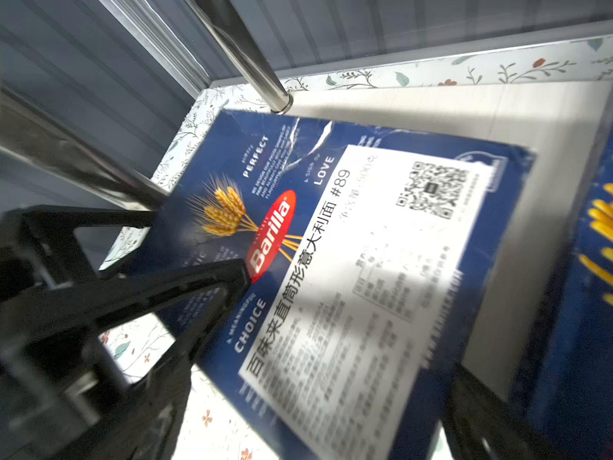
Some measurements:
Q: how far are the fingertips from the slim SPAGHETTI box at (x=363, y=217)?
(A) 0.100 m (B) 0.061 m
(B) 0.061 m
